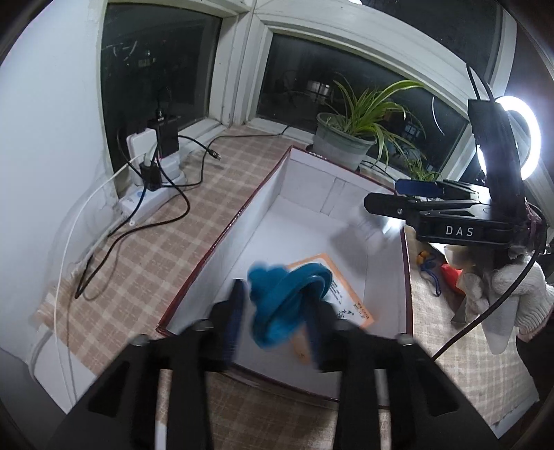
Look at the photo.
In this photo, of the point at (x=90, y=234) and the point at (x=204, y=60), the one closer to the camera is the point at (x=90, y=234).
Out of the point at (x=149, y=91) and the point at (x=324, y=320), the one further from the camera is the point at (x=149, y=91).
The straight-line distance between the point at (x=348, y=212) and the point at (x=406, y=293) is 0.21m.
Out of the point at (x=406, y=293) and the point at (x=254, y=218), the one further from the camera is the point at (x=254, y=218).
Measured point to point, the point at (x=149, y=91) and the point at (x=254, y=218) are 0.32m apart.
